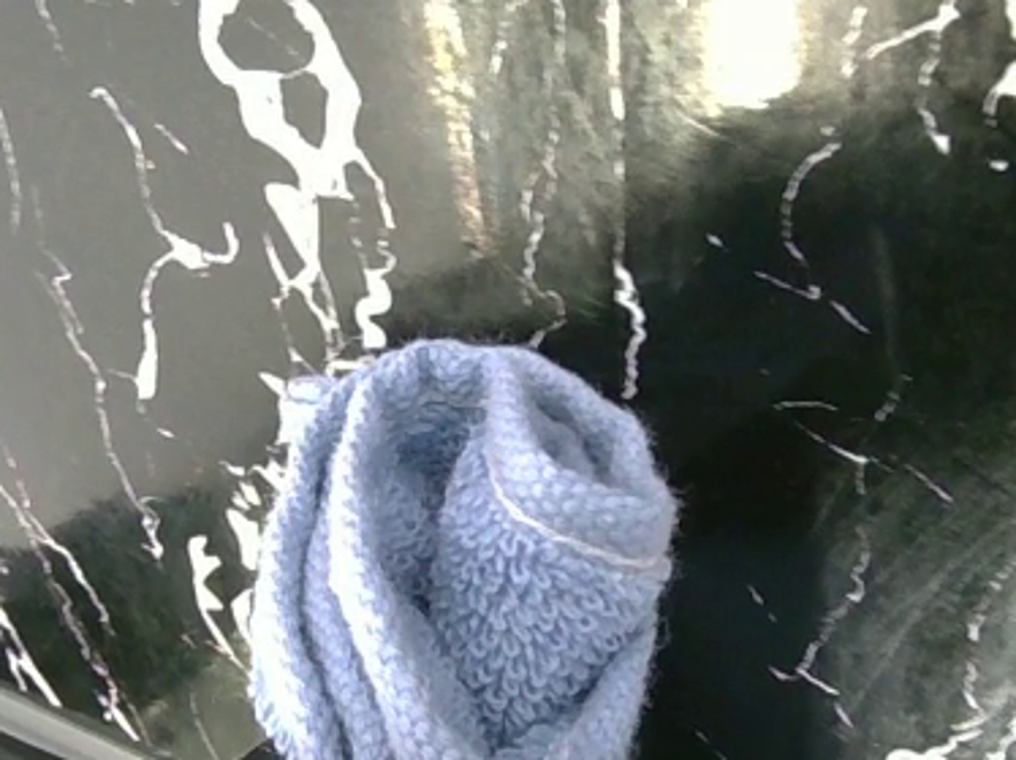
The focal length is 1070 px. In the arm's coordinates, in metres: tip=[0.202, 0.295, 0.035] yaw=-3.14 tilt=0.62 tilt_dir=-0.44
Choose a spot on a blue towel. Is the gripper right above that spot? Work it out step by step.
Blue towel: pixel (468, 536)
Spot straight below the gripper: (571, 550)
Offset right in the picture ≈ 0.020 m, ignoring height (the point only appears left of the landing spot because of the viewpoint)
Offset up in the picture ≈ 0.048 m
Picture right, in the arm's axes = (cos(yaw), sin(yaw)) = (cos(-3.14), sin(-3.14)) = (-1.000, -0.002)
Picture up, in the arm's axes = (-sin(yaw), cos(yaw)) = (0.002, -1.000)
Move = offset right · picture right + offset up · picture up = 0.020 · (-1.000, -0.002) + 0.048 · (0.002, -1.000) = (-0.020, -0.048) m
New position = tip + move = (0.202, 0.295) + (-0.020, -0.048) = (0.182, 0.247) m
Length of the move = √((-0.020)² + (-0.048)²) = 0.052 m
Lined up (within 0.02 m)? 0.052 ≥ 0.02, so no
